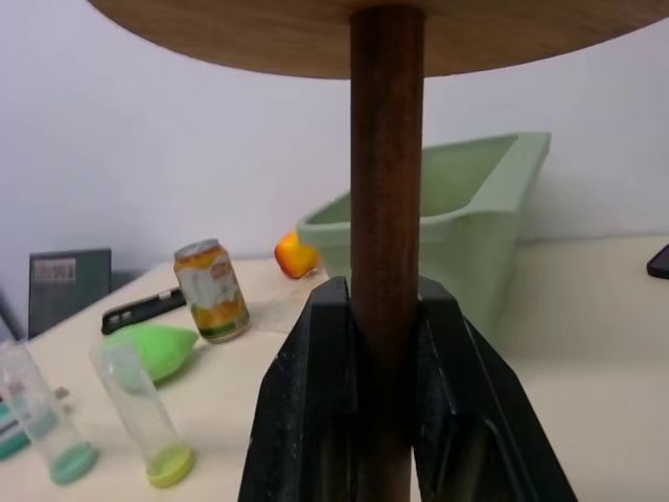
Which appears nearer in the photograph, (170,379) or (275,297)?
(170,379)

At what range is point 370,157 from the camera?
70mm

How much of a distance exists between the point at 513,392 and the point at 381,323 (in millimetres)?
23

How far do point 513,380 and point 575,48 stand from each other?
2.85 inches

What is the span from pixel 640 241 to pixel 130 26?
550 millimetres

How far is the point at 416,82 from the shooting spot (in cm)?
7.1

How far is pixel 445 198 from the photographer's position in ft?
1.520

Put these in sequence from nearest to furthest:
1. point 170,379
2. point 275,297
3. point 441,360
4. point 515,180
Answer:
1. point 441,360
2. point 515,180
3. point 170,379
4. point 275,297

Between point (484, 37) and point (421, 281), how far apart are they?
50 millimetres

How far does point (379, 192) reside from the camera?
0.070 meters

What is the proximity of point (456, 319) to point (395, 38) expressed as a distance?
50 mm

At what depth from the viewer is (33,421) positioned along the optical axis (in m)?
0.318

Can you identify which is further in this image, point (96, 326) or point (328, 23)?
point (96, 326)

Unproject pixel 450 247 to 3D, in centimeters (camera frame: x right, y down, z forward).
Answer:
(7.3, -0.3, 25.1)

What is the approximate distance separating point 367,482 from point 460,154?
414 mm

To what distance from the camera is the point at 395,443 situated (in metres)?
0.075

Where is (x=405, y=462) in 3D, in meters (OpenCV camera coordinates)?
(0.014, 0.040, 0.078)

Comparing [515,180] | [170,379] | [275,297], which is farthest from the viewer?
[275,297]

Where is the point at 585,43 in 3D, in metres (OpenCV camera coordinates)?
(0.053, -0.043, 0.084)

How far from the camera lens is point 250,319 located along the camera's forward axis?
1.723 ft

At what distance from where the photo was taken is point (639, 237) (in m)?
0.473

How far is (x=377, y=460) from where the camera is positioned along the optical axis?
0.248 feet

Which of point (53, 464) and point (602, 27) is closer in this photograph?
point (602, 27)
